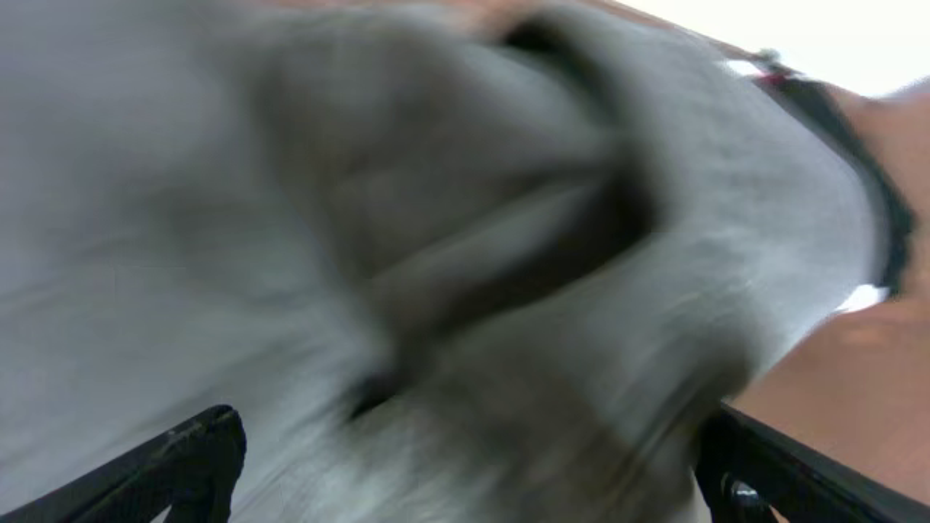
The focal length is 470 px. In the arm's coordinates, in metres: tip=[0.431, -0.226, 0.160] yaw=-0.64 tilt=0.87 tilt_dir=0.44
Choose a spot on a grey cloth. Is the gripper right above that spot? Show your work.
Grey cloth: pixel (285, 172)
Spot straight below the gripper: (307, 409)
Gap right in the picture ≈ -0.024 m
Gap up in the picture ≈ 0.116 m
Picture right, in the arm's axes = (cos(yaw), sin(yaw)) = (cos(-0.64), sin(-0.64)) = (0.802, -0.597)
Picture up, in the arm's axes = (-sin(yaw), cos(yaw)) = (0.597, 0.802)
Move = gap right × picture right + gap up × picture up = -0.024 × (0.802, -0.597) + 0.116 × (0.597, 0.802) = (0.050, 0.107) m
Goal = tip + move = (0.431, -0.226) + (0.050, 0.107) = (0.481, -0.119) m
Distance to move = √(0.050² + 0.107²) = 0.118 m
Lined up (within 0.02 m)? 0.118 ≥ 0.02, so no
